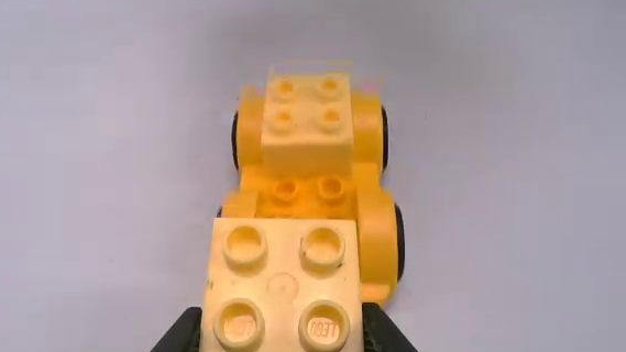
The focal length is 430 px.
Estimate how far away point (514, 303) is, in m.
0.144
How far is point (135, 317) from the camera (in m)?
0.151
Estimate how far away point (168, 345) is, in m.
0.073
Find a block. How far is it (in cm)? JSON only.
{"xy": [282, 349], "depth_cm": 8.2}
